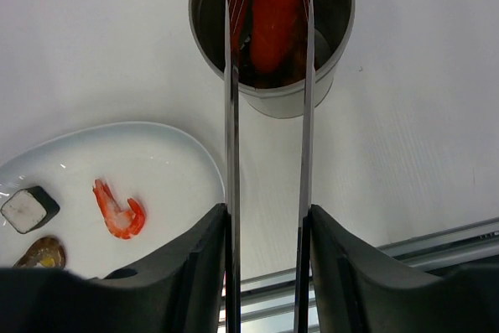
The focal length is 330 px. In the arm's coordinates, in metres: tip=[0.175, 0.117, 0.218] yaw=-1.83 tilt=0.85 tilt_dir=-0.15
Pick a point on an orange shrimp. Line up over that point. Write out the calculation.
Orange shrimp: at (123, 223)
Going straight down, the gripper lands at: (296, 183)
Gap right in the picture ≈ -0.192 m
Gap up in the picture ≈ -0.043 m
Picture right, in the arm's axes = (cos(yaw), sin(yaw)) = (cos(-1.83), sin(-1.83)) = (-0.256, -0.967)
Picture up, in the arm's axes = (-sin(yaw), cos(yaw)) = (0.967, -0.256)
Move = gap right × picture right + gap up × picture up = -0.192 × (-0.256, -0.967) + (-0.043) × (0.967, -0.256) = (0.008, 0.197) m
New position = tip + move = (0.175, 0.117) + (0.008, 0.197) = (0.183, 0.314) m
Distance to move = √(0.008² + 0.197²) = 0.197 m
Lined up before the move (within 0.02 m)? 0.197 ≥ 0.02, so no
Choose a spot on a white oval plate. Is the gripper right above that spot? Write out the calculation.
White oval plate: at (152, 163)
Going straight down, the gripper lands at: (296, 183)
Gap right in the picture ≈ -0.158 m
Gap up in the picture ≈ 0.024 m
Picture right, in the arm's axes = (cos(yaw), sin(yaw)) = (cos(-1.83), sin(-1.83)) = (-0.256, -0.967)
Picture up, in the arm's axes = (-sin(yaw), cos(yaw)) = (0.967, -0.256)
Move = gap right × picture right + gap up × picture up = -0.158 × (-0.256, -0.967) + 0.024 × (0.967, -0.256) = (0.064, 0.147) m
New position = tip + move = (0.175, 0.117) + (0.064, 0.147) = (0.239, 0.264) m
Distance to move = √(0.064² + 0.147²) = 0.160 m
Lined up (within 0.02 m)? 0.160 ≥ 0.02, so no
